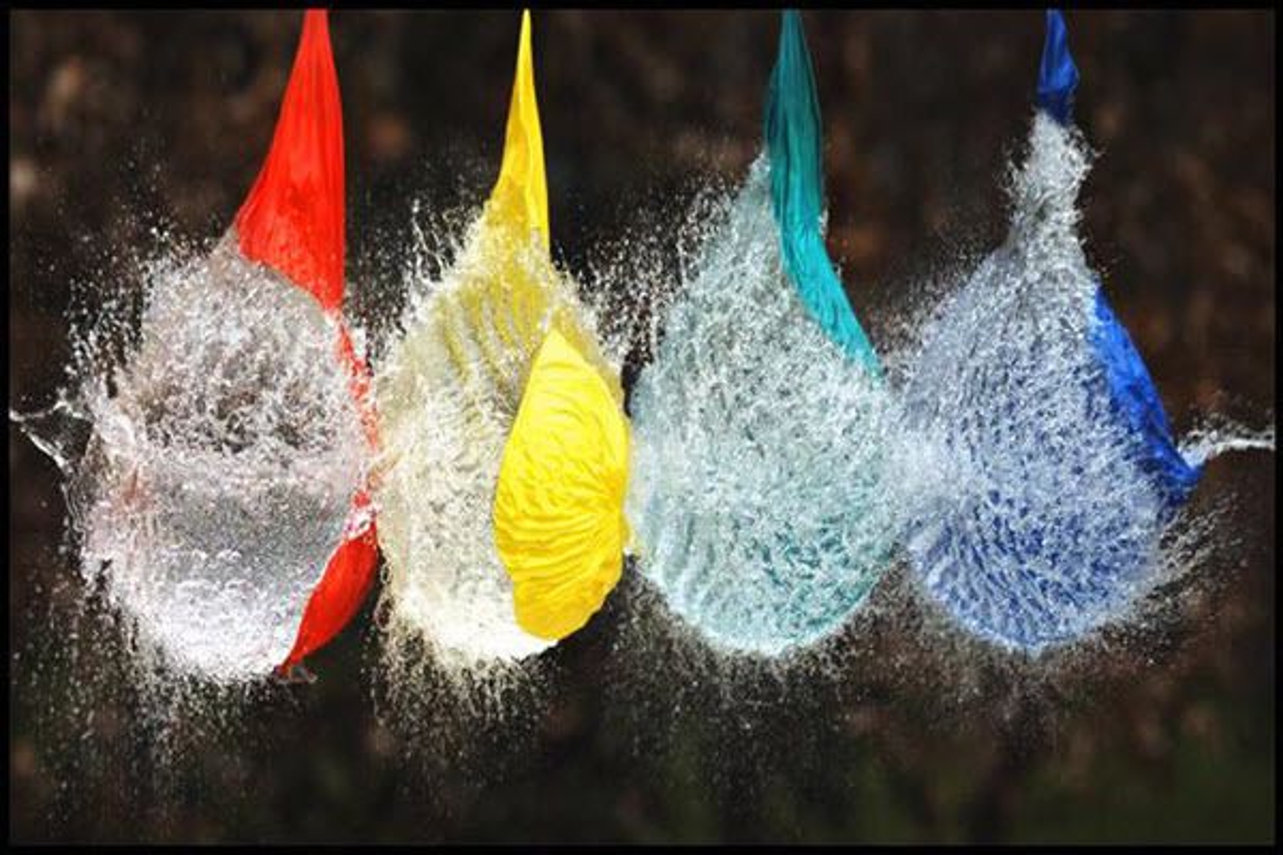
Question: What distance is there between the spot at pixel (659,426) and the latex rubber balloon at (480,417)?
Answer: 56 mm.

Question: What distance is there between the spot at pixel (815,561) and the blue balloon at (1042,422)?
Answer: 84 mm.

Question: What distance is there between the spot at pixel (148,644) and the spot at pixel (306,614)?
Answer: 56 mm.

